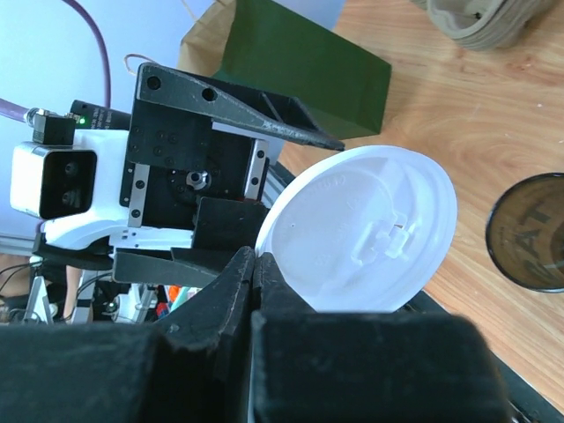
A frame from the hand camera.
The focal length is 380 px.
The point at 386,398 is less than 12 mm from camera, true? Write 1 for yes and 0 for no.
Answer: 0
hey which is further back, the point at 321,257 or the point at 538,251
Answer: the point at 538,251
I want to know how far the point at 240,255 is from the camera.
Answer: 132 mm
